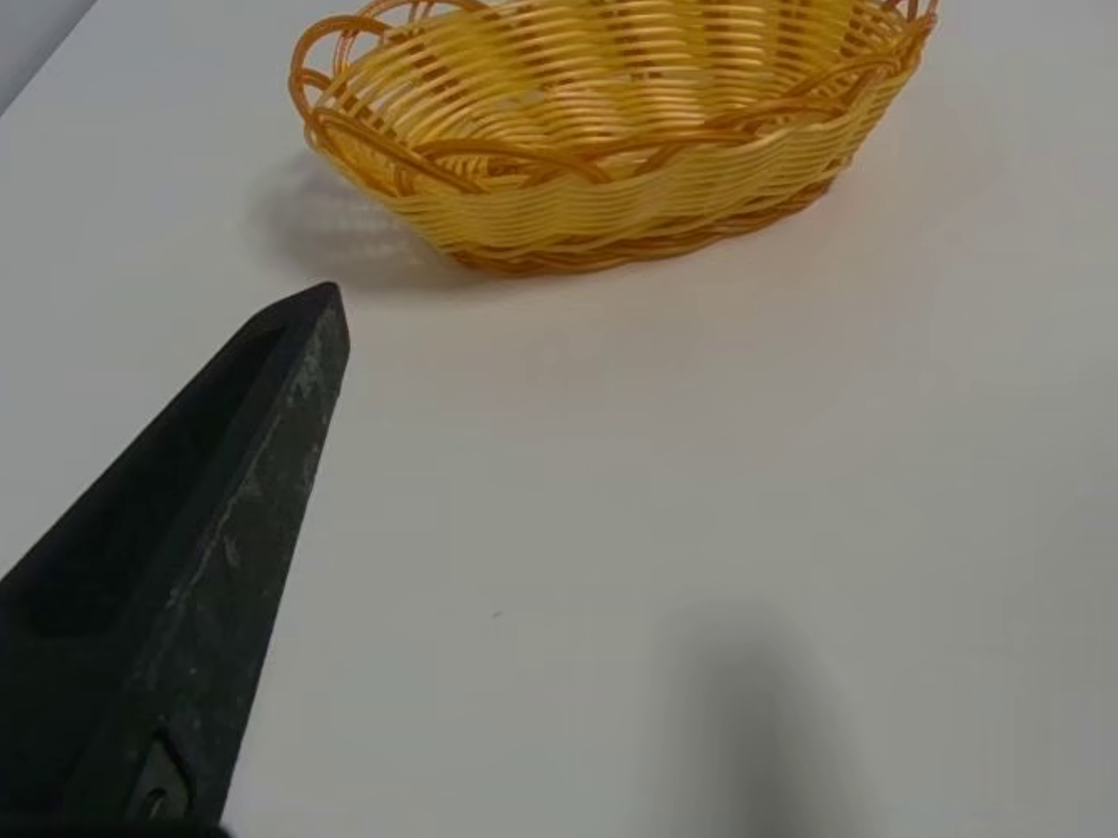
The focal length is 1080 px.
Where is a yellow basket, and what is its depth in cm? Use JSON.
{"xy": [624, 152], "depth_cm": 27.9}
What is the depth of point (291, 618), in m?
0.22
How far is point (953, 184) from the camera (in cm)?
32.1
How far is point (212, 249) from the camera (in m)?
0.33
